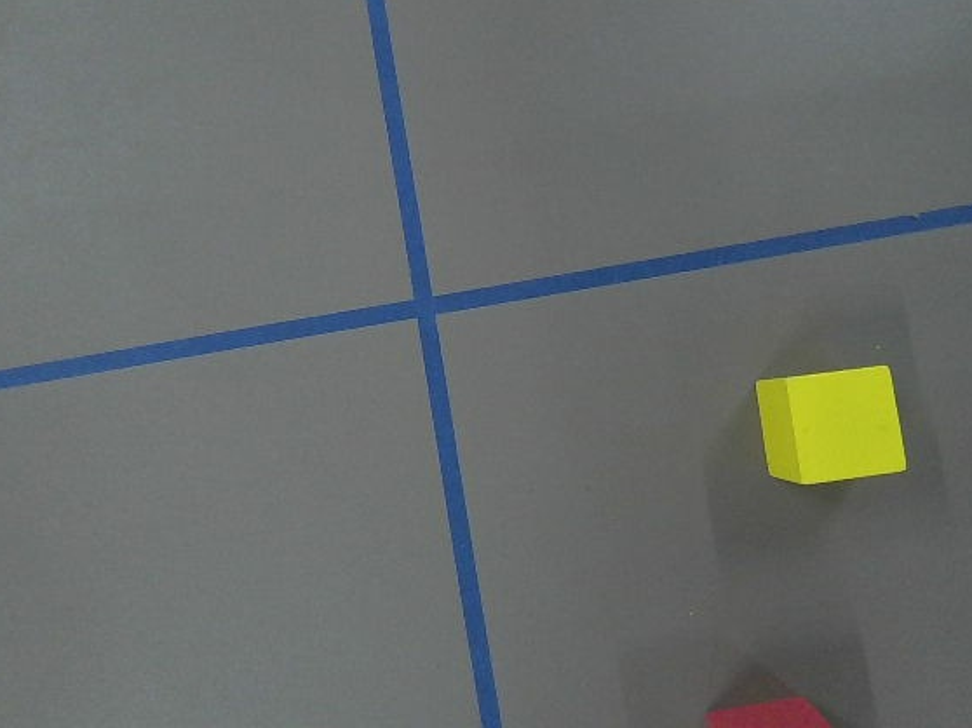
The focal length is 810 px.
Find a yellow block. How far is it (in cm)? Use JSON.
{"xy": [833, 424], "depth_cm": 37.2}
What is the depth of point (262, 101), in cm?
44.2
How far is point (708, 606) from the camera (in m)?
0.413
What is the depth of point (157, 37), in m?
0.446
